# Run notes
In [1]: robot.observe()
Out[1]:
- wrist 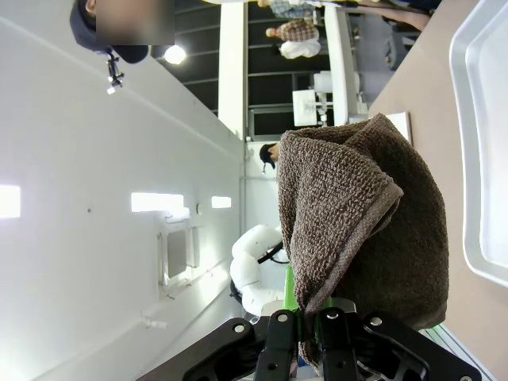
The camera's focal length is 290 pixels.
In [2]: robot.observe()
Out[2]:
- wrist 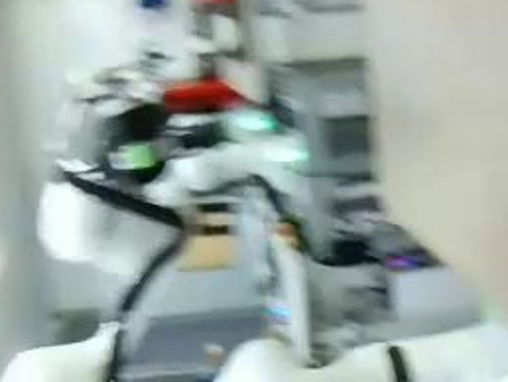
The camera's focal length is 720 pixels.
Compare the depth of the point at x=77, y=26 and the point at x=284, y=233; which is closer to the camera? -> point at x=284, y=233
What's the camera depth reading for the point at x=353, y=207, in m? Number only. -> 2.32
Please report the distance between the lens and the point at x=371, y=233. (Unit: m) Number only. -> 2.37
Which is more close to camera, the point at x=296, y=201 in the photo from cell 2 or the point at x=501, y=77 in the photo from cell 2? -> point at x=501, y=77 in the photo from cell 2
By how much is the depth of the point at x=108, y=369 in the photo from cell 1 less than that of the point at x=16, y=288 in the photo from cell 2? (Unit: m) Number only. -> 3.35
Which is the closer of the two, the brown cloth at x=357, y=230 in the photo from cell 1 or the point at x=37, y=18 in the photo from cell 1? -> brown cloth at x=357, y=230 in the photo from cell 1
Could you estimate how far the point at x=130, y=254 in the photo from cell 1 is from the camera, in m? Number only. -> 2.41
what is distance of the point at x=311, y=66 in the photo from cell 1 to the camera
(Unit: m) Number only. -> 6.25
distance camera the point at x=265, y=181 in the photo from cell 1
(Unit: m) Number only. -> 6.30
